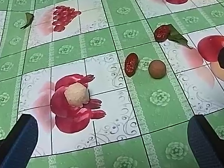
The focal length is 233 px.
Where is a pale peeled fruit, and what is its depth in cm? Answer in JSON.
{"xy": [77, 94], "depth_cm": 25.5}
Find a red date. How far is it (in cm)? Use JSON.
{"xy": [131, 64], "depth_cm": 28.4}
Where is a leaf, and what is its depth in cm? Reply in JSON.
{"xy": [175, 34], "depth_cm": 33.0}
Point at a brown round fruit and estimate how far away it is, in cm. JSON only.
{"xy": [157, 69], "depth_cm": 26.6}
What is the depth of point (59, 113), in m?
0.260
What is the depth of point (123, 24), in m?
0.368
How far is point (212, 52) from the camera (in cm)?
29.3
